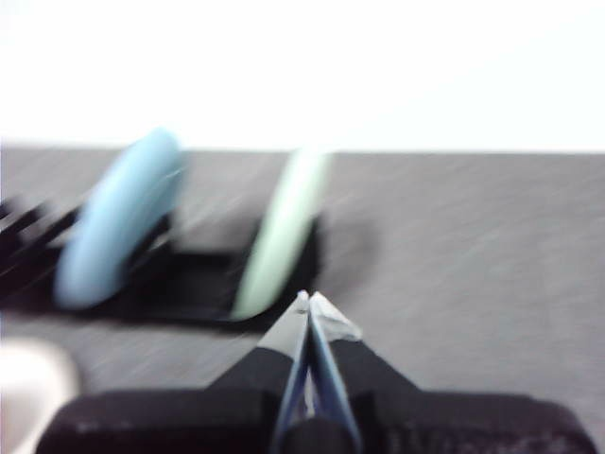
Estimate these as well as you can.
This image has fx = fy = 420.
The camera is three hundred fifteen millimetres above the tabletop.
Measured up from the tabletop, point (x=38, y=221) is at fifty-three millimetres.
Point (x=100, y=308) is twenty-two millimetres above the tabletop.
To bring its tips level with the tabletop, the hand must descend two hundred twenty-one millimetres.
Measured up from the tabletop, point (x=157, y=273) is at eighteen millimetres.
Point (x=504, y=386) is zero millimetres above the tabletop.
